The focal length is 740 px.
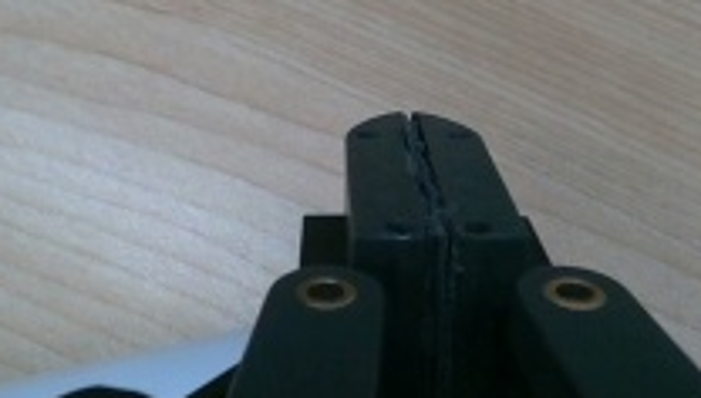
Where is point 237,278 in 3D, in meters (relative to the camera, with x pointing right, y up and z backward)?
(-0.020, -0.014, -0.134)

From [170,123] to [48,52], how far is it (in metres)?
0.033

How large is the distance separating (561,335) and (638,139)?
88 millimetres

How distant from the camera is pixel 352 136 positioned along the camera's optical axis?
0.104m

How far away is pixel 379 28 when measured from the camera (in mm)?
154

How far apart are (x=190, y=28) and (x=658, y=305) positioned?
0.107 metres

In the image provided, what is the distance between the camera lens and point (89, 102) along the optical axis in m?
0.149

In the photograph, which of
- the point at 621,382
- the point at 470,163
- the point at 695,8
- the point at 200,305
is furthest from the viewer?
the point at 695,8

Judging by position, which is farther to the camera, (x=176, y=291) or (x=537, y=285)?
(x=176, y=291)

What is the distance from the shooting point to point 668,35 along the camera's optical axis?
0.495 ft

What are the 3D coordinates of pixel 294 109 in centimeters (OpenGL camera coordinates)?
(-1.1, 1.8, -14.7)

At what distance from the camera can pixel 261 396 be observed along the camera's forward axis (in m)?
0.059

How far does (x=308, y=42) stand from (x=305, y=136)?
22mm

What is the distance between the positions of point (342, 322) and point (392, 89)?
0.087m

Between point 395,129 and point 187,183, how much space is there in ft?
0.169

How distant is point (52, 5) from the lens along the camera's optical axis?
0.519ft

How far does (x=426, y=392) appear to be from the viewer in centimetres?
8.4

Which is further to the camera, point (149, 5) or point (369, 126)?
point (149, 5)

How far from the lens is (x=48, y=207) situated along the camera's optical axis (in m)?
0.141

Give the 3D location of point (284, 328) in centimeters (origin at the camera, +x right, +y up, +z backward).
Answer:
(-0.6, -1.1, -6.7)

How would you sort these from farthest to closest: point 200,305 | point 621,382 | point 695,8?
point 695,8
point 200,305
point 621,382

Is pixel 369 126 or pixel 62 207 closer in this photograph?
pixel 369 126

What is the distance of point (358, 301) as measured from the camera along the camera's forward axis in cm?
7.1
